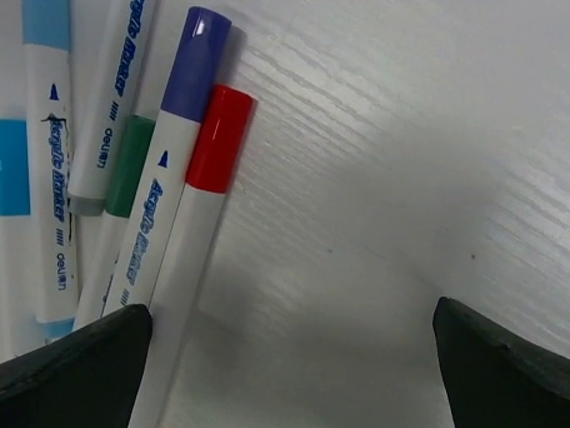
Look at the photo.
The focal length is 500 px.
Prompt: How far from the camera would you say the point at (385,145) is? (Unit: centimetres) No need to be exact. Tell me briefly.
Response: Its depth is about 15 centimetres.

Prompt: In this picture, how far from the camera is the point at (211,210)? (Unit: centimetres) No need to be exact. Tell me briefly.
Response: Looks like 15 centimetres.

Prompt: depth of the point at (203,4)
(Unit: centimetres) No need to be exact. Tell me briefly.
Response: 15 centimetres, roughly.

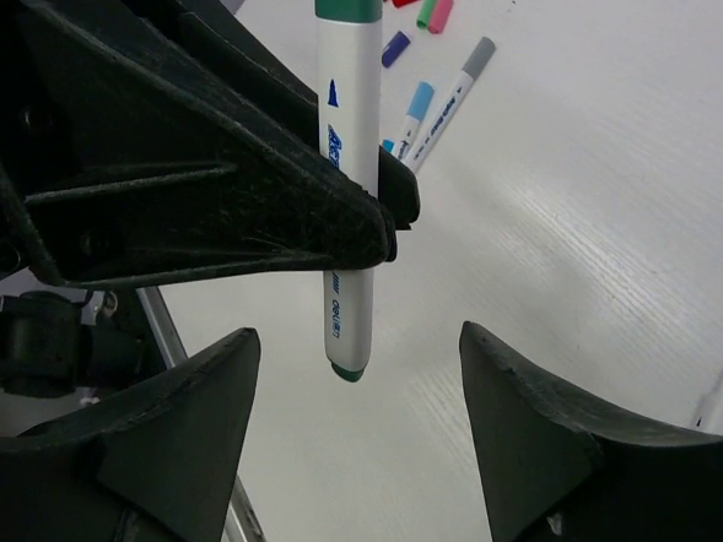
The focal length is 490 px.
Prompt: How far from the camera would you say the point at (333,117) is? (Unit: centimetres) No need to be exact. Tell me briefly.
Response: Its depth is about 10 centimetres.

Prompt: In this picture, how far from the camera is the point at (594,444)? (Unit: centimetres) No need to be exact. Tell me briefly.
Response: Looks like 6 centimetres.

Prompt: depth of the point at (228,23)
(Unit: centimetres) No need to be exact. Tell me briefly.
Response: 12 centimetres, roughly.

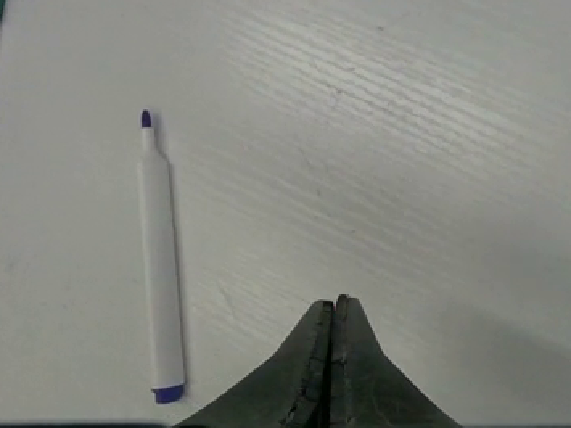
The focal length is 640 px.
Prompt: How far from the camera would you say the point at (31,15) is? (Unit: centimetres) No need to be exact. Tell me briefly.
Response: Its depth is about 28 centimetres.

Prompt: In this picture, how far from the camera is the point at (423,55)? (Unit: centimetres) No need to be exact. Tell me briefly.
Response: Looks like 21 centimetres.

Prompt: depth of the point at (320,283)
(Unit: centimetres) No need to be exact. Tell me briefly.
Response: 22 centimetres, roughly.

